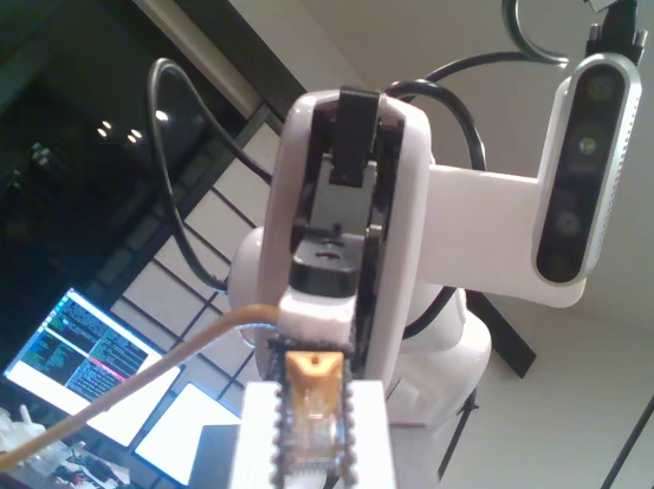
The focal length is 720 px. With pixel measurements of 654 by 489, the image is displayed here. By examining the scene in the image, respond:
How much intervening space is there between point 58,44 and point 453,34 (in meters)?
1.446

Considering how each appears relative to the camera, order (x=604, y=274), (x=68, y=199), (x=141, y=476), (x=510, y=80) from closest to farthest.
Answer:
1. (x=141, y=476)
2. (x=510, y=80)
3. (x=68, y=199)
4. (x=604, y=274)

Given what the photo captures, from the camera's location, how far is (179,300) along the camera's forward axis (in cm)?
268.4

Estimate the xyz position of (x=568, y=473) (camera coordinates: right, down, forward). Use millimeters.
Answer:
(974, 923, 2946)

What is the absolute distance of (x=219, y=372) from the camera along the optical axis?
103.61 inches

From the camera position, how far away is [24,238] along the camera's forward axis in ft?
8.673

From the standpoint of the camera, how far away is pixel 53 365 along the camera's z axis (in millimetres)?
1952

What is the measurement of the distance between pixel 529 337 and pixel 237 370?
154.8 centimetres

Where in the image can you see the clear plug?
(311, 413)

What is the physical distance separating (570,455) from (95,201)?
2.161 m

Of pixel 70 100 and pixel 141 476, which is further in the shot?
pixel 70 100

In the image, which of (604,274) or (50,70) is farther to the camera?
(604,274)

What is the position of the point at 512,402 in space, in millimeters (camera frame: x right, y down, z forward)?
(849, 721, 3321)

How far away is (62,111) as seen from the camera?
2717mm

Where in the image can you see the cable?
(128, 382)

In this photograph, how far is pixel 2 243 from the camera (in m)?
2.607

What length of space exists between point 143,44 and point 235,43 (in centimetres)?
36.2

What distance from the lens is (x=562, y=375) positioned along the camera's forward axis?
327.8 centimetres

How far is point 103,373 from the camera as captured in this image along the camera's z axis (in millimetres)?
2041
